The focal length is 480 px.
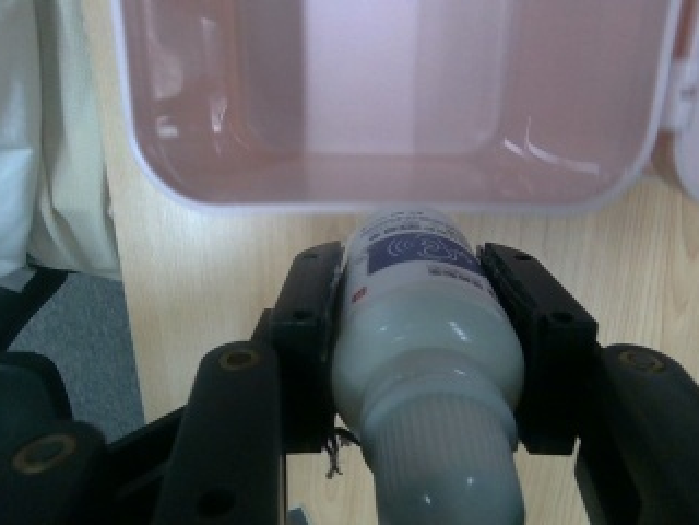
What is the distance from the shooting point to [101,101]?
0.253 meters

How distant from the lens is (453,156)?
26.5cm

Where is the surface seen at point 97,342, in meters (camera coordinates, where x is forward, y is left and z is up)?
(0.992, 0.522, -0.165)

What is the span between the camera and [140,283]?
0.286m

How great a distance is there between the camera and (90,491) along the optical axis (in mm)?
56

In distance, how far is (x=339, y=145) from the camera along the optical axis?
0.861ft

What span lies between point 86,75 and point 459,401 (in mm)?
298

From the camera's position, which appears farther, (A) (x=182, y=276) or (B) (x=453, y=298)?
(A) (x=182, y=276)

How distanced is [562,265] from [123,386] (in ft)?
3.274

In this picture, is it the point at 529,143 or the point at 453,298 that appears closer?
the point at 453,298

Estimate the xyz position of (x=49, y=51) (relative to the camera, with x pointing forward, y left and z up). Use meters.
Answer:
(0.269, 0.168, 0.118)

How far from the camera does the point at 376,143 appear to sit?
262 millimetres

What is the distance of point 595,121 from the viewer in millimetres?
256

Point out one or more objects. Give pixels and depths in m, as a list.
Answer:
- small white bottle (422, 329): 0.072 m

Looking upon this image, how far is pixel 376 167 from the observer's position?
26.7cm

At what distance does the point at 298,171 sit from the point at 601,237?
7.29 inches

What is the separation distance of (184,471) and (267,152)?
0.746 ft

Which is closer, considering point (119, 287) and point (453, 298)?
point (453, 298)
